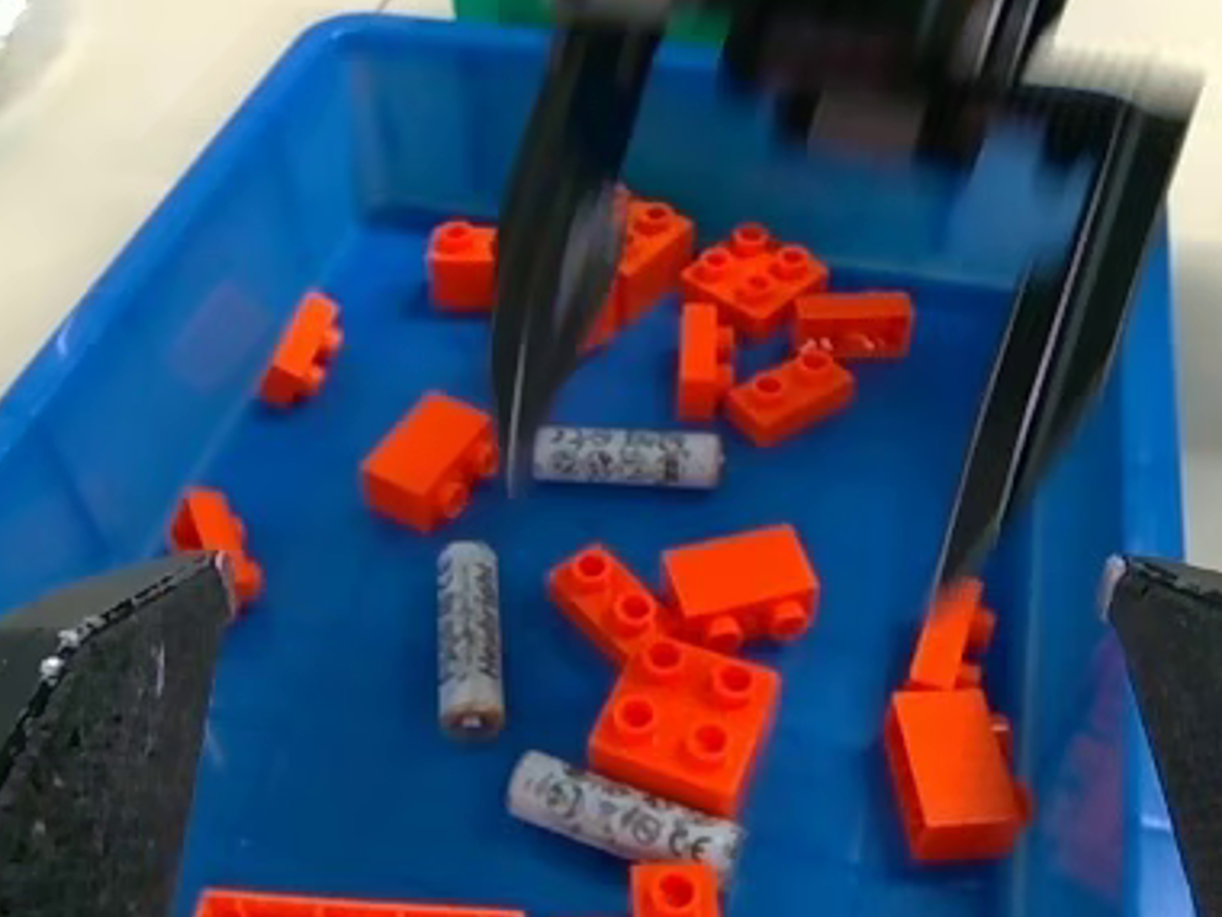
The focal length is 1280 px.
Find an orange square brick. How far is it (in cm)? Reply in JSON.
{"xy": [426, 468], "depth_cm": 30.4}
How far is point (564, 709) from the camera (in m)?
0.272
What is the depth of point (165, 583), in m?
0.088
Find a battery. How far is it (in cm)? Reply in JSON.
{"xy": [467, 571], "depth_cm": 28.2}
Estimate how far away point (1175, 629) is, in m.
0.090
